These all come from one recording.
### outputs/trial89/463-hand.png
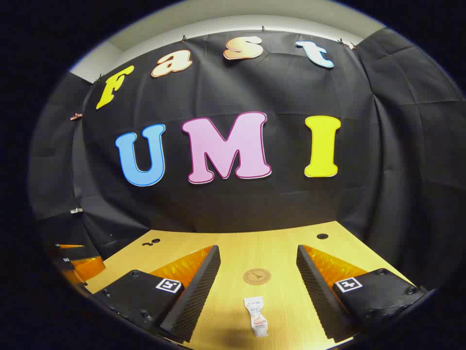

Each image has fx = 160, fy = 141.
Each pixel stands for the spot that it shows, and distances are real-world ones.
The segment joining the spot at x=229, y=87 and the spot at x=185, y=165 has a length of 43.1 centimeters.
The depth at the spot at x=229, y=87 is 58.3 centimeters.
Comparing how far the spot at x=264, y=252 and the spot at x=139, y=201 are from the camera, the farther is the spot at x=139, y=201.
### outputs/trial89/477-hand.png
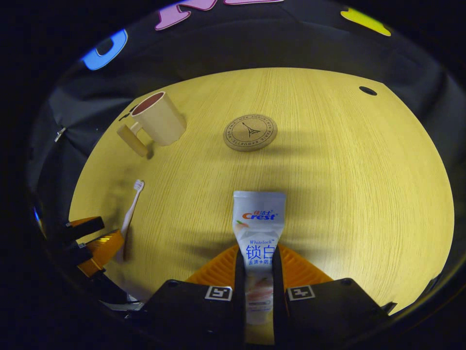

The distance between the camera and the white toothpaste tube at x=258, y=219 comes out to 13.0 centimeters.
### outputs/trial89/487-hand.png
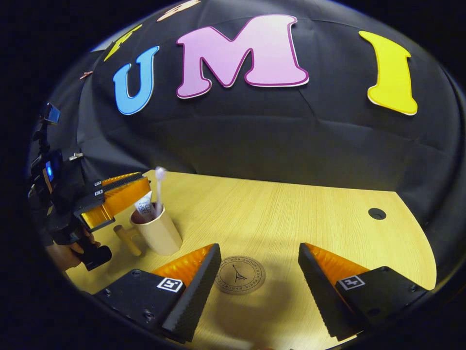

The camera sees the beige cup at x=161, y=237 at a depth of 25.7 centimeters.
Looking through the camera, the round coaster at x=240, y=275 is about 21.2 centimeters away.
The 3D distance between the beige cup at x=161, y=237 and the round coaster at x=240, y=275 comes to 16.3 centimeters.
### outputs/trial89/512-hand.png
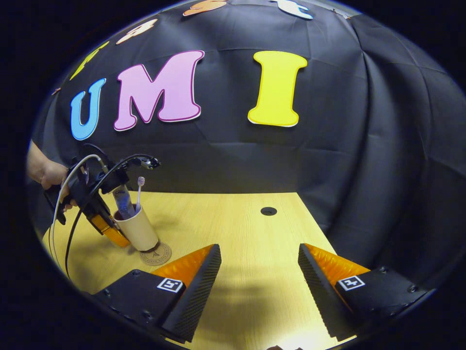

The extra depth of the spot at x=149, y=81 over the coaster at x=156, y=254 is 8.8 centimeters.
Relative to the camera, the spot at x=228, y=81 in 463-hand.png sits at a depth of 57.9 centimeters.
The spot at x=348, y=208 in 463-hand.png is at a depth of 61.5 centimeters.
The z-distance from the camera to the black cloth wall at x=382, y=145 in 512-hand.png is 31.4 centimeters.
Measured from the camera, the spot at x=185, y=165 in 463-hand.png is 66.8 centimeters away.
